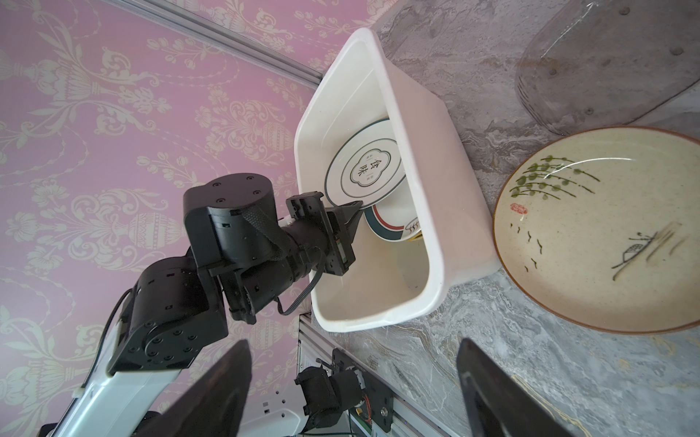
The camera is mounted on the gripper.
Who is nearer to the camera, the point at (x=293, y=393) or the point at (x=444, y=239)? The point at (x=444, y=239).
Depth estimate for the white plate near (x=363, y=170), please. Round it. ~43 centimetres.
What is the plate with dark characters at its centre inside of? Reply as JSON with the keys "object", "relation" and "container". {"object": "plate with dark characters", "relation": "in", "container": "white bin"}
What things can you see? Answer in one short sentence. I can see a white bin with dishes in it, a cream plate with a plant design, a clear dish-like item, black and white robot arms, a marbled tabletop and a pink patterned wall covering.
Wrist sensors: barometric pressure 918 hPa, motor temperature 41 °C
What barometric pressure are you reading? 918 hPa
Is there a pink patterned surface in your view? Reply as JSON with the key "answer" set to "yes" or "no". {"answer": "yes"}
